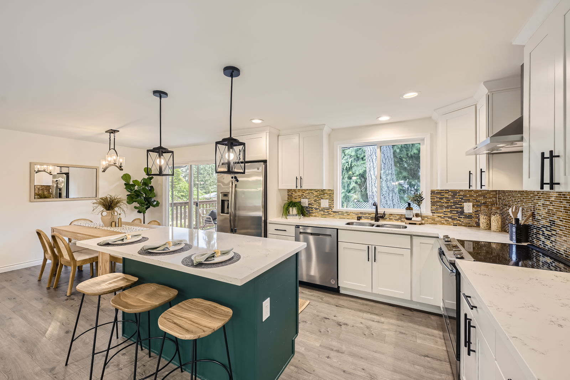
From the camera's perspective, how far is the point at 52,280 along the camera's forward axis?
12.0 ft

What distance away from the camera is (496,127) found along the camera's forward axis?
2.16 m

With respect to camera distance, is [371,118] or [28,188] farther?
[28,188]

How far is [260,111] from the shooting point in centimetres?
296

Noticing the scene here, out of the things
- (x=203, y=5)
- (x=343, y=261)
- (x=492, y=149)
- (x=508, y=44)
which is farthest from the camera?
(x=343, y=261)

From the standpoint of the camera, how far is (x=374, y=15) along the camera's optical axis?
1.33 m

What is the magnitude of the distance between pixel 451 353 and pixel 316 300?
4.83ft

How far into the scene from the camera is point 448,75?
2.02 meters

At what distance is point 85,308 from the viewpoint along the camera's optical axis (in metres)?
2.78

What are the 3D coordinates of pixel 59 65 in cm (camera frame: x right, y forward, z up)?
(-175, 186, 96)

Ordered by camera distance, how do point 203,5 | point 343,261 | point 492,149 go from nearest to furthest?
point 203,5
point 492,149
point 343,261

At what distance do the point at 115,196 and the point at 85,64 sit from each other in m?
4.33

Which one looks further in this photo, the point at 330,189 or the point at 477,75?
the point at 330,189

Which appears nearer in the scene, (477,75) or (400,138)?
(477,75)

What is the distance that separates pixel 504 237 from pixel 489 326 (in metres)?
1.78

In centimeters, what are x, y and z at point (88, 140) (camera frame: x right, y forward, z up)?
(-386, 472, 97)

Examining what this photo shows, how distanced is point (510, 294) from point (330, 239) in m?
2.17

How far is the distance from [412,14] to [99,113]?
348cm

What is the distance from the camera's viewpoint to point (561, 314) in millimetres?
933

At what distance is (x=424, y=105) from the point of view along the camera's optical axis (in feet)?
9.05

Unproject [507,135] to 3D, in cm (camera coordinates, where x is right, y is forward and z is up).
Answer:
(150, 162, 37)

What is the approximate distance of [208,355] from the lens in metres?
1.75

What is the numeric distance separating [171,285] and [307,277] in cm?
198
